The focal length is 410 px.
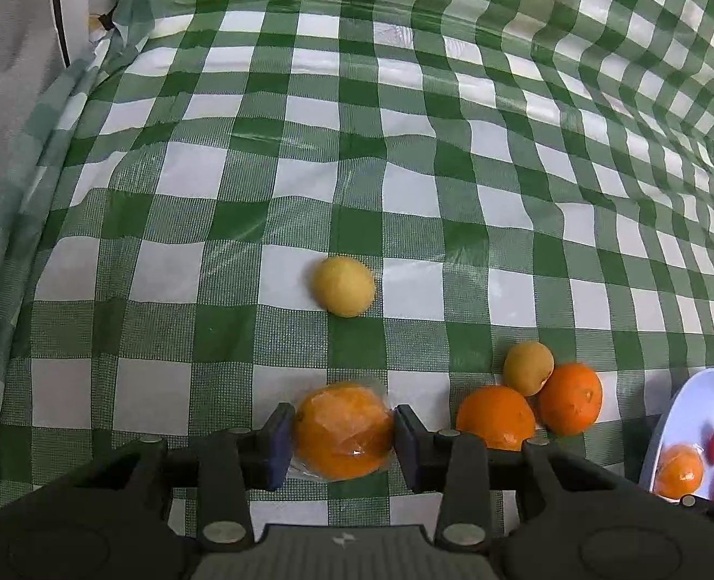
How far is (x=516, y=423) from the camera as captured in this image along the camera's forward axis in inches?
6.33

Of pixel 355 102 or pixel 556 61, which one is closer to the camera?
pixel 355 102

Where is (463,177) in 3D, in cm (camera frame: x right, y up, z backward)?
(6.5, 6.9, -23.7)

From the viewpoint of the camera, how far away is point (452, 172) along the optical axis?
0.236 meters

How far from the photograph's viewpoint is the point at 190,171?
0.194 m

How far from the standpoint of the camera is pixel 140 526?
5.4cm

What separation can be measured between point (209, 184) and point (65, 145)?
101 millimetres

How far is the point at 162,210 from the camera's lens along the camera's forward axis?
18.3 cm

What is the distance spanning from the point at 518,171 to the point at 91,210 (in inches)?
10.12

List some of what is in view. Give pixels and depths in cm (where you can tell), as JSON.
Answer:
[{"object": "plate", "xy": [709, 404]}, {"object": "plastic-wrapped orange", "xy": [341, 426], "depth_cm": 12.9}]

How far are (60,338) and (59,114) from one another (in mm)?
142

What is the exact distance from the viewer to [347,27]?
28.3 cm

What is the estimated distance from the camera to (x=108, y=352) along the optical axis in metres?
0.152

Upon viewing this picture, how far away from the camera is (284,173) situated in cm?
20.8

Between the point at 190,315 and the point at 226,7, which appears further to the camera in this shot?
the point at 226,7

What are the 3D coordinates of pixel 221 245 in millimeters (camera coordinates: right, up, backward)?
(-64, 21, -184)

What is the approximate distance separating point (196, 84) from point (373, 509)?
0.874 feet

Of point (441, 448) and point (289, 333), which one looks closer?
point (441, 448)
